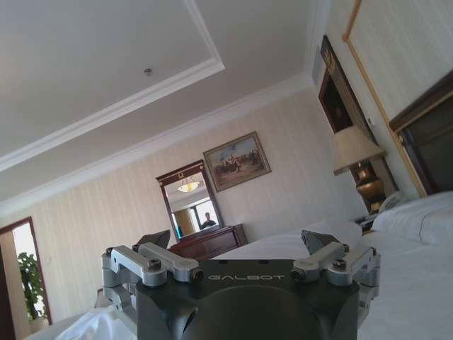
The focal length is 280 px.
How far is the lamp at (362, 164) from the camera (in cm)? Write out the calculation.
True size ≈ 55.7 cm
Opposite edges: (334, 135), (383, 186)
Size in the image = √((383 - 334)² + (186 - 135)²) = 71 px
Distance from the camera = focal length × true size / size in the image = 280 × 55.7 / 71 = 219.7 cm
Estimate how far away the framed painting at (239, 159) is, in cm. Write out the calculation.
True size ≈ 77.7 cm
Opposite edges: (210, 172), (262, 151)
Size in the image = √((262 - 210)² + (172 - 151)²) = 56 px
Distance from the camera = focal length × true size / size in the image = 280 × 77.7 / 56 = 388.5 cm
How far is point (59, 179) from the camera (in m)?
4.36
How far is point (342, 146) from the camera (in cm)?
225.9
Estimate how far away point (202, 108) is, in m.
3.73
